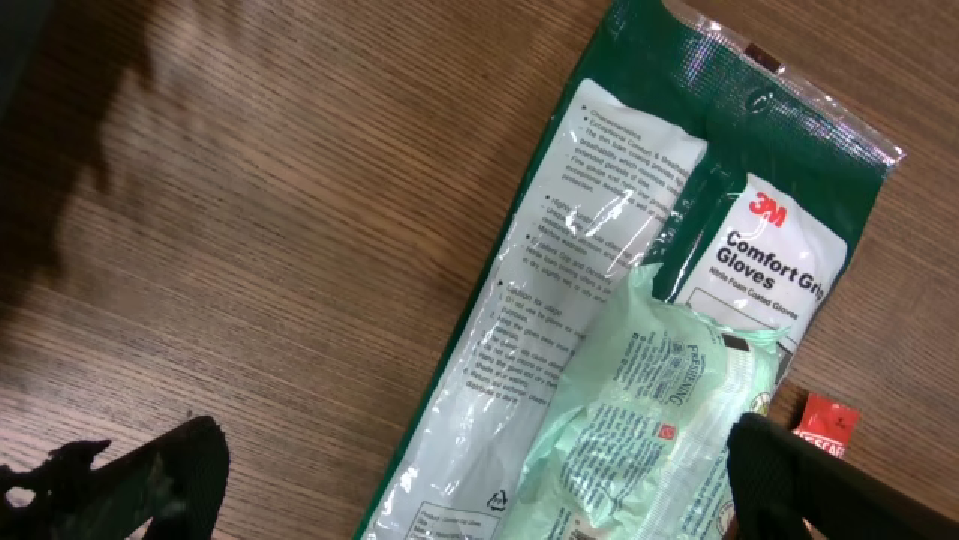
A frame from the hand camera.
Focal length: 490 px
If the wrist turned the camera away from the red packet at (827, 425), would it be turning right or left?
left
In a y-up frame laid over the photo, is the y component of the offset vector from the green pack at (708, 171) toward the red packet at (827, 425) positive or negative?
negative
